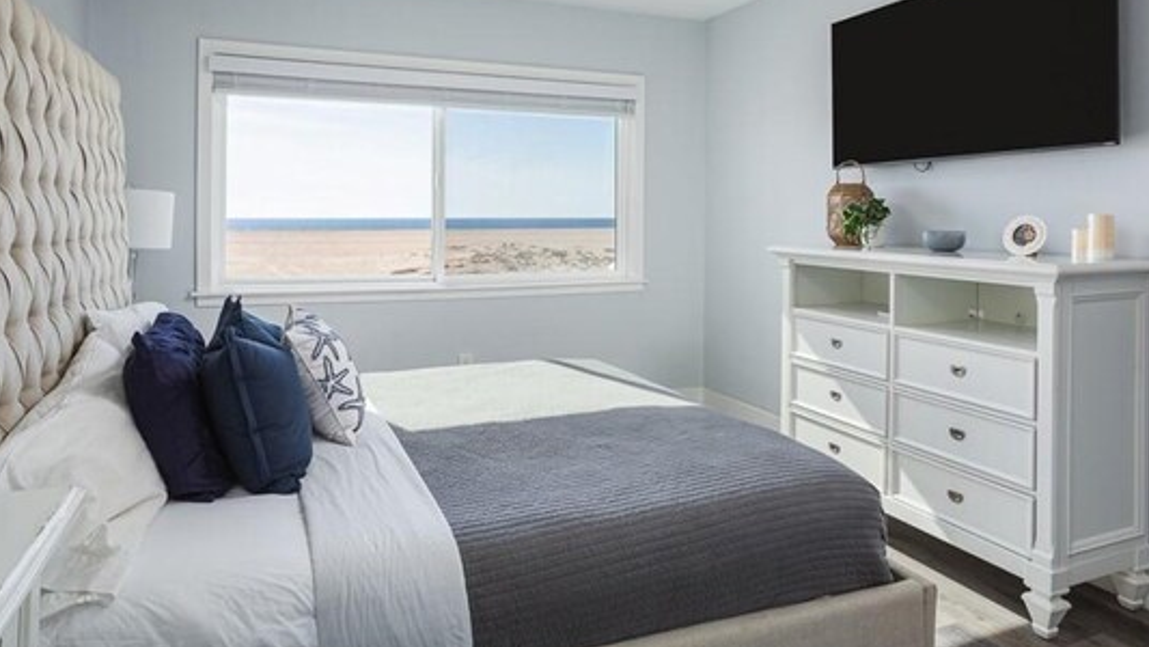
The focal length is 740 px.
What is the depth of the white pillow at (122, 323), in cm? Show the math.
Edge pixels: (86, 323), (168, 310)
Real size ≈ 24.1 cm
Size in the image = √((168 - 86)² + (323 - 310)²) = 83 px
Depth = focal length · real size / size in the image = 740 · 24.1 / 83 = 214.9 cm
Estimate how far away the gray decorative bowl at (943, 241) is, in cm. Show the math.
Edge pixels: (922, 240), (965, 241)
Real size ≈ 16.7 cm
Size in the image = √((965 - 922)² + (241 - 240)²) = 43 px
Depth = focal length · real size / size in the image = 740 · 16.7 / 43 = 287.4 cm
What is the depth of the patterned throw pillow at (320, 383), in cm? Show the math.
Edge pixels: (308, 312), (350, 445)
Real size ≈ 39.8 cm
Size in the image = √((350 - 308)² + (445 - 312)²) = 139 px
Depth = focal length · real size / size in the image = 740 · 39.8 / 139 = 211.9 cm
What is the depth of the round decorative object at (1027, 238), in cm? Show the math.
Edge pixels: (1001, 236), (1047, 236)
Real size ≈ 15.5 cm
Size in the image = 1047 - 1001 = 46 px
Depth = focal length · real size / size in the image = 740 · 15.5 / 46 = 249.3 cm
